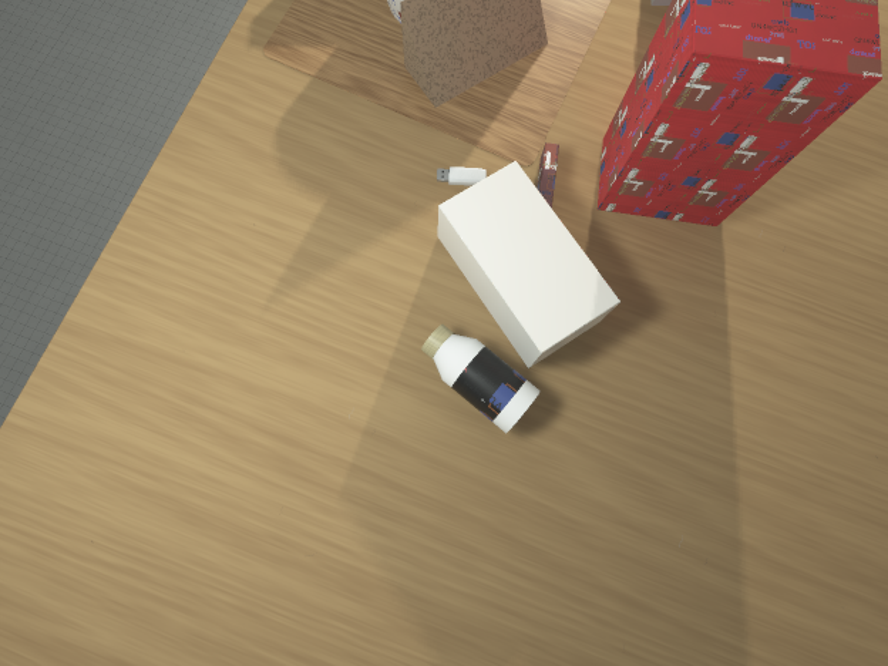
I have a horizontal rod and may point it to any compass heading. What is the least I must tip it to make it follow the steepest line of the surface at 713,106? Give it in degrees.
90
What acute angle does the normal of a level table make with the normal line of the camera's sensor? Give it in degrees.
14
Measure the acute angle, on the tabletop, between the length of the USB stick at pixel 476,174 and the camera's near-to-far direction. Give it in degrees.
89
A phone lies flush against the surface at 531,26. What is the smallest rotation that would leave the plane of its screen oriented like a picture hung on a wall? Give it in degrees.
34
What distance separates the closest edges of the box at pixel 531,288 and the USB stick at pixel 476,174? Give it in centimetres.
2
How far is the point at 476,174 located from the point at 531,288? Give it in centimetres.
15
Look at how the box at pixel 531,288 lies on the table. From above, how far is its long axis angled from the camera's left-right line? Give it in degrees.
57
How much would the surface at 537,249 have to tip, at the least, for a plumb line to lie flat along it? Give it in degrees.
90
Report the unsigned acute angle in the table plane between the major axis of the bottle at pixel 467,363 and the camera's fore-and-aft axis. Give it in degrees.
54
